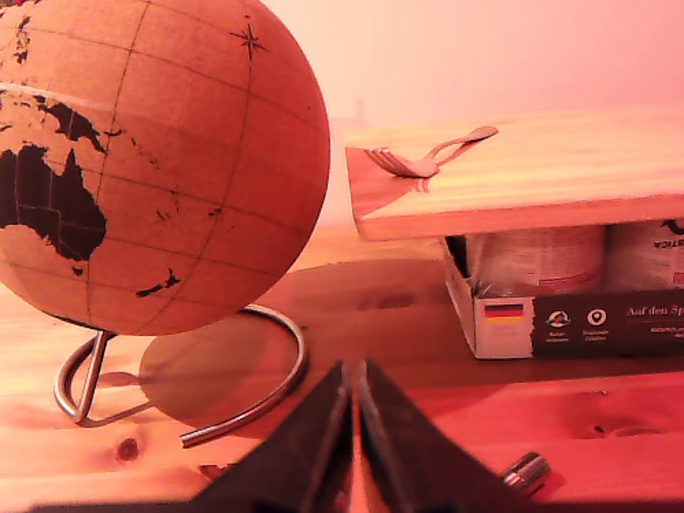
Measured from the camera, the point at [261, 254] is 36.4 cm away.
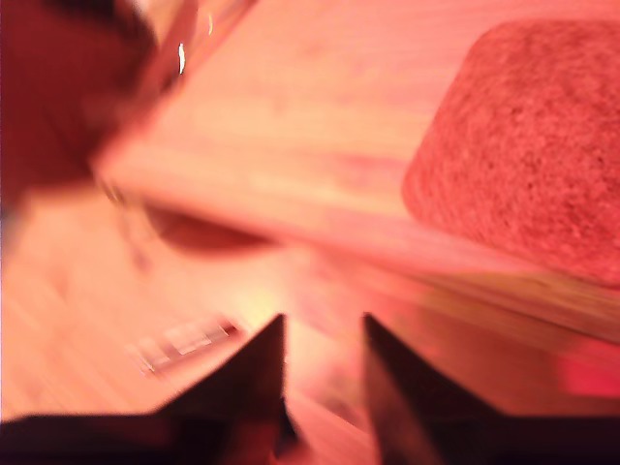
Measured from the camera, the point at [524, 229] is 16.8 cm away.
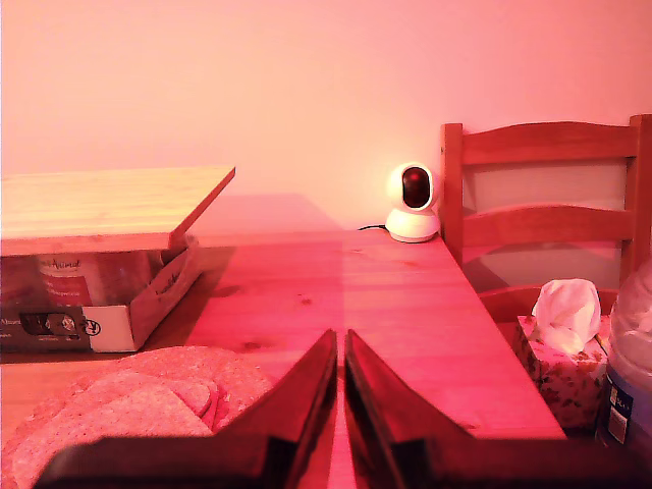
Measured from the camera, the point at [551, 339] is 54.9 cm away.
